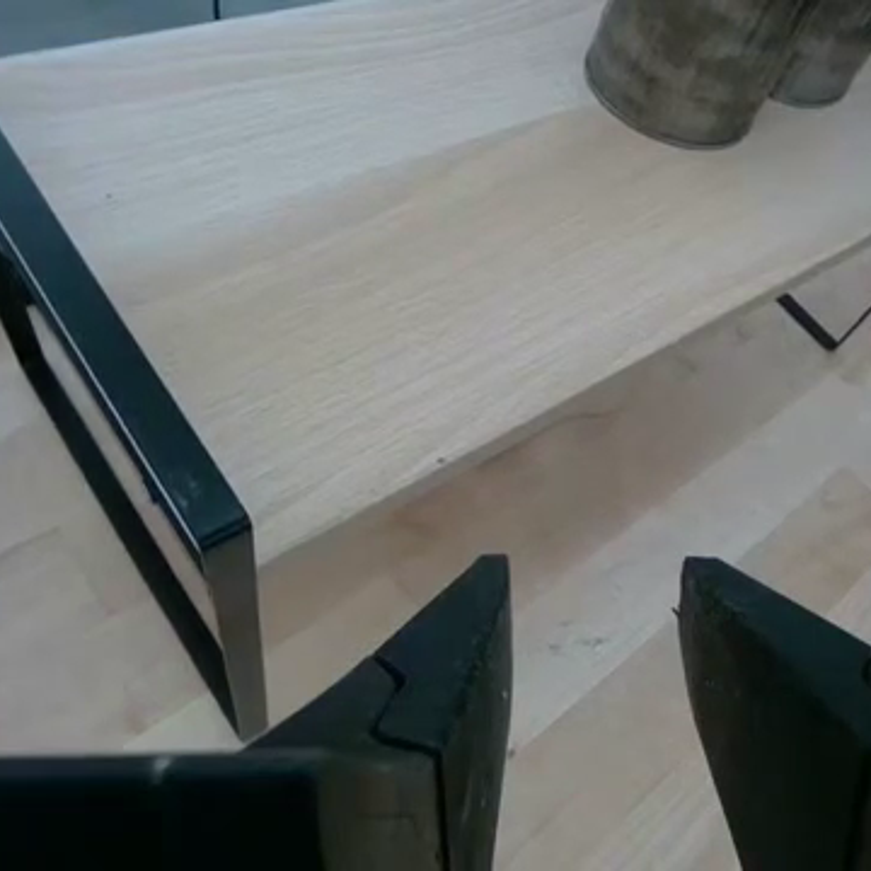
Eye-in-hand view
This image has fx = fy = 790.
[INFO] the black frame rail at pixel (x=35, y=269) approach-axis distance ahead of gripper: 8.0 cm.
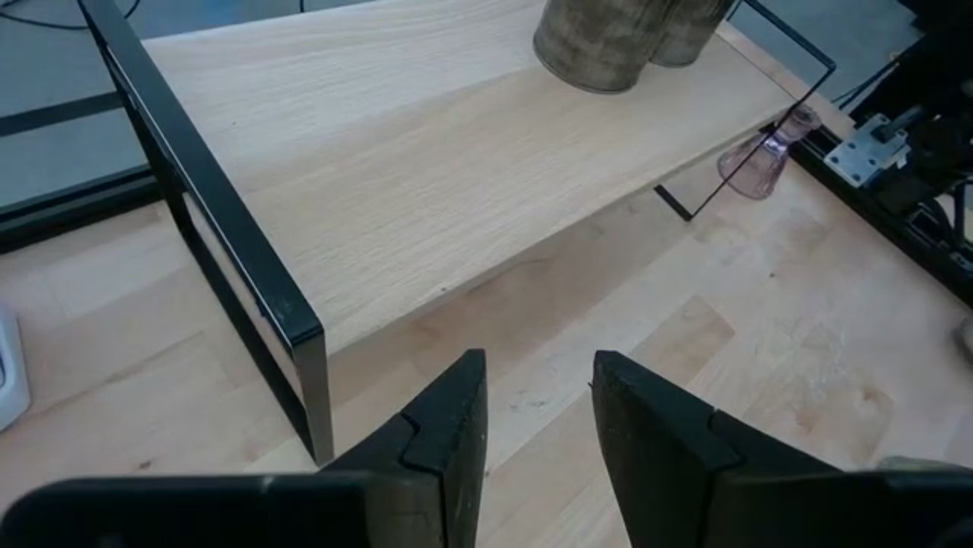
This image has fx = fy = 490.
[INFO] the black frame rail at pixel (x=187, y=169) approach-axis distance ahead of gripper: 8.0 cm.
